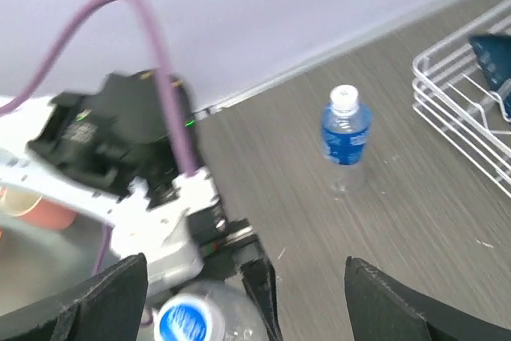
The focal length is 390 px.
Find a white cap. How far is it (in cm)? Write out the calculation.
Position in the image: (190, 323)
Endpoints: (154, 328), (224, 328)
Apparent size = 224 − 154 = 70 px
True size ≈ 3.3 cm
Distance from the camera = focal length × true size / apparent size = 390 × 3.3 / 70 = 18.4 cm
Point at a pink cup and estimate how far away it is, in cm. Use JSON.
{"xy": [27, 206], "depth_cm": 67.9}
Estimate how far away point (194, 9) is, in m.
0.65
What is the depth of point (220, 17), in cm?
67.4
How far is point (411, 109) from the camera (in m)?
0.66
